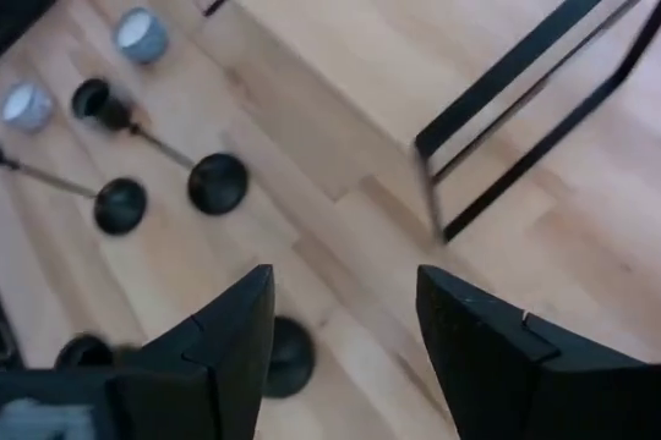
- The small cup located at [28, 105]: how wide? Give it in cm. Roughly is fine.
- I'd estimate 6 cm.
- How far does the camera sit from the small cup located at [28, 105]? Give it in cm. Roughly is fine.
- Somewhere near 50 cm.
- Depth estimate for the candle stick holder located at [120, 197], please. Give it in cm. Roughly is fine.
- Estimated at 43 cm.
